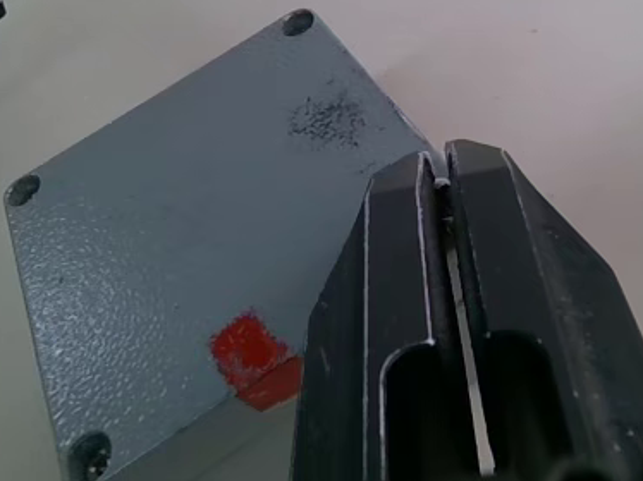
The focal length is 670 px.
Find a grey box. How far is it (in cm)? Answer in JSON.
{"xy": [181, 236], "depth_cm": 11.3}
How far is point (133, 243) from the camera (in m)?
0.115
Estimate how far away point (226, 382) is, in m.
0.095
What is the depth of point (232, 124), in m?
0.129
